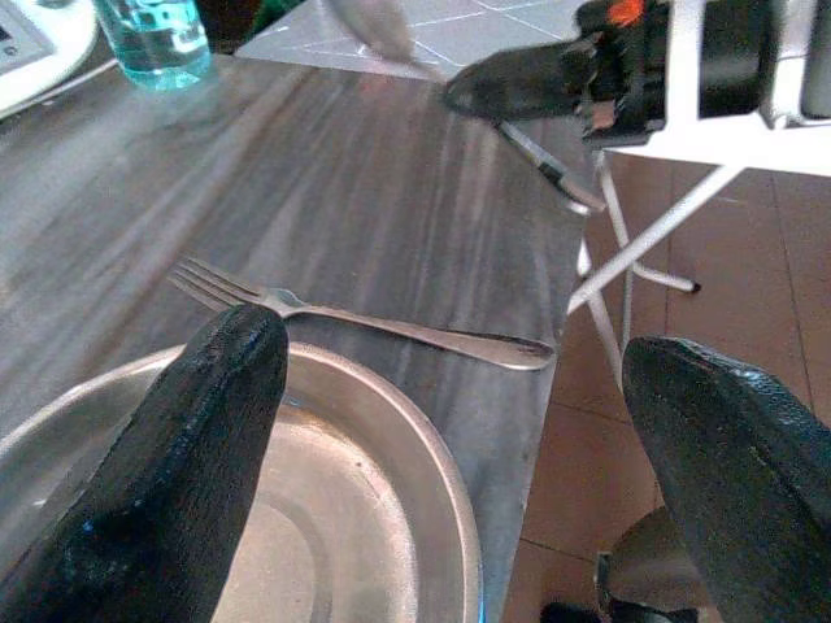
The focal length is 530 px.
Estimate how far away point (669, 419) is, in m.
0.088
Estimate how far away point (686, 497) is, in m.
0.082
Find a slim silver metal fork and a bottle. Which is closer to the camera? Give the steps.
Slim silver metal fork: at (209, 284), depth ≈ 25.6 cm
Bottle: at (157, 38), depth ≈ 38.1 cm
Compare the depths: 25.6 < 38.1
Answer: slim silver metal fork
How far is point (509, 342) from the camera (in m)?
0.230
